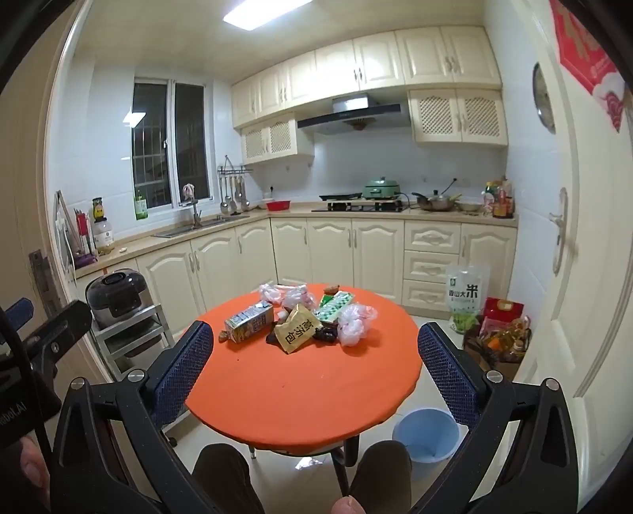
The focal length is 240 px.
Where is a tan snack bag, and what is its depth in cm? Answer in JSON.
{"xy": [297, 332], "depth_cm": 48.9}
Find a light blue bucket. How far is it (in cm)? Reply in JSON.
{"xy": [427, 435], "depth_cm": 69.9}
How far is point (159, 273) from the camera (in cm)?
130.5
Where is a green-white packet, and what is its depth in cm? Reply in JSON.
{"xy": [334, 307], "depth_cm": 57.3}
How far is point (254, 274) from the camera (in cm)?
207.6
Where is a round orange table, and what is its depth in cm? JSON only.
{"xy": [301, 395], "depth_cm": 34.9}
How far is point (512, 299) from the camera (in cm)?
117.9
